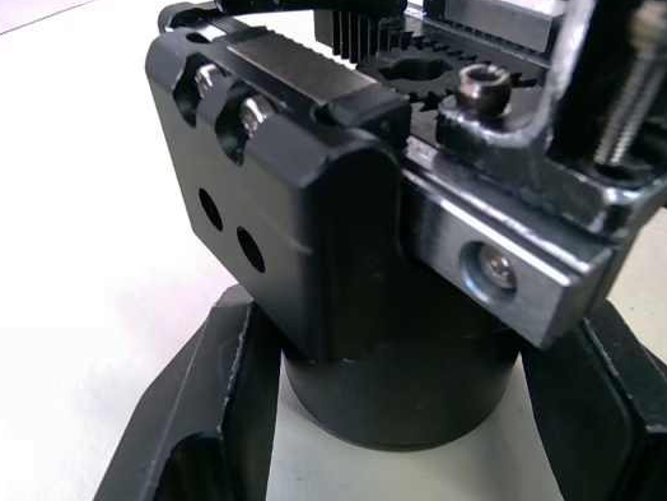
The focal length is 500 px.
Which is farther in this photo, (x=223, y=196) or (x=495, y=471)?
(x=495, y=471)

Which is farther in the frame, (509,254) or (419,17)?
(419,17)

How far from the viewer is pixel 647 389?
5.9 centimetres

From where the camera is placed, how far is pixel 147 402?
6.4cm

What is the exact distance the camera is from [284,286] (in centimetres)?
6.1

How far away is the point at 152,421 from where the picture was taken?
0.203 ft

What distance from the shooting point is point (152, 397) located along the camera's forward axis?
6.5 cm

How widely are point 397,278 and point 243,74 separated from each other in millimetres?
31

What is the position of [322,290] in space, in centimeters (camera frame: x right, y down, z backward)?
(-0.1, 0.5, -5.8)

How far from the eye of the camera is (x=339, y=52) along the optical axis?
8.6cm

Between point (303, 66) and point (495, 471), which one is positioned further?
point (495, 471)

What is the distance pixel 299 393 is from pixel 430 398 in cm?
2.2

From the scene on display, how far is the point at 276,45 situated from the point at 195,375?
0.045 meters

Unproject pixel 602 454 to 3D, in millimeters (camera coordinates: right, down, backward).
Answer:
(35, 27, -63)

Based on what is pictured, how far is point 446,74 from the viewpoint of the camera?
6.7 cm

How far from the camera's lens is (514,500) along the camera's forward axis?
0.087m

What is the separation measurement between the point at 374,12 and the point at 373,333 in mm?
51

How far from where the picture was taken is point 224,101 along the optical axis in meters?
0.060

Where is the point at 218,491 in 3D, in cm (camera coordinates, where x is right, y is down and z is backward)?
(-1.4, 3.0, -6.3)

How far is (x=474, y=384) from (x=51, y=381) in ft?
0.283

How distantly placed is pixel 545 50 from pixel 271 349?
6.0cm
